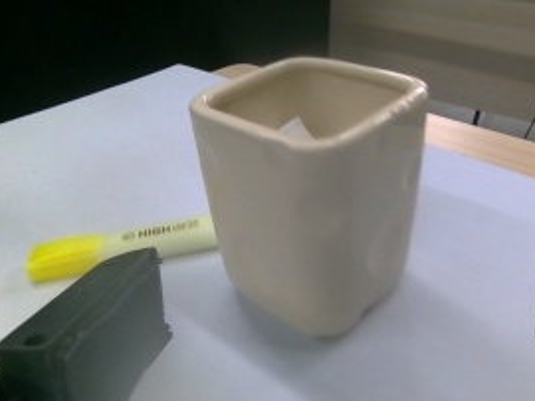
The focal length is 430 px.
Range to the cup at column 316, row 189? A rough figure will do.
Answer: About 15 cm.
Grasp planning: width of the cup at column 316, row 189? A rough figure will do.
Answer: Close to 9 cm.
